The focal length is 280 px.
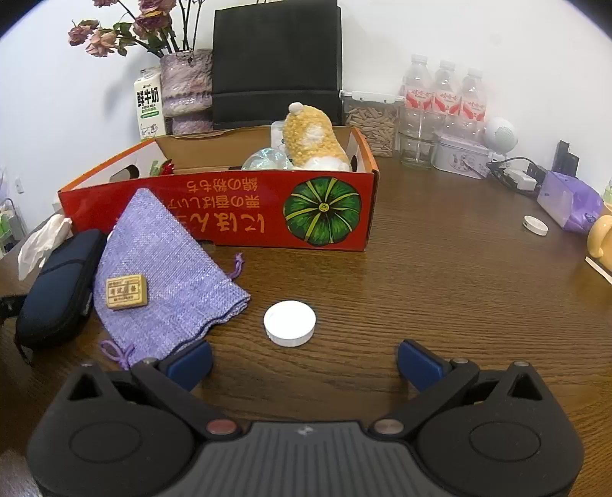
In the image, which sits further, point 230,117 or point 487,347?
point 230,117

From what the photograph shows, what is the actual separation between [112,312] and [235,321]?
0.10 m

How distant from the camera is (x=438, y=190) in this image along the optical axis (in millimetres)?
377

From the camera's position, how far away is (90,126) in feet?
2.13

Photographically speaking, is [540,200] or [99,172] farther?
[540,200]

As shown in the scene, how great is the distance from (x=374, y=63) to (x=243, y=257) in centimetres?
53.7

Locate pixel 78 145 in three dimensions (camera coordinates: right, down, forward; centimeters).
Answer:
(-82.6, -47.1, 69.9)

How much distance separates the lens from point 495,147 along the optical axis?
466mm

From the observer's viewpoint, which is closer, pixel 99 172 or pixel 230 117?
pixel 99 172

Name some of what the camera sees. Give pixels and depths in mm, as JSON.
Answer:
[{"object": "small tan block", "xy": [126, 291], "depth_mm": 174}, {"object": "white cap", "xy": [290, 323], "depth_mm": 165}, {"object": "red pumpkin box", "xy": [267, 213], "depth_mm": 220}]

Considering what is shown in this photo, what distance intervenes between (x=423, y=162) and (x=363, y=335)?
41.2cm

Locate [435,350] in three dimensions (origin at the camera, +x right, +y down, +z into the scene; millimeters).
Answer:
(80, 46, 160)

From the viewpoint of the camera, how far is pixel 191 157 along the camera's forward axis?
415 millimetres

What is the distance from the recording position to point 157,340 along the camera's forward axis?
0.15 metres

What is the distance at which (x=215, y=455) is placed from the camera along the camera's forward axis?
45 millimetres

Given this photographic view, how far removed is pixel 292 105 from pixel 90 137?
2.940 ft

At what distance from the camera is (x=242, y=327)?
0.577 ft

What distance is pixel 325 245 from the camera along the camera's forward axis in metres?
0.24
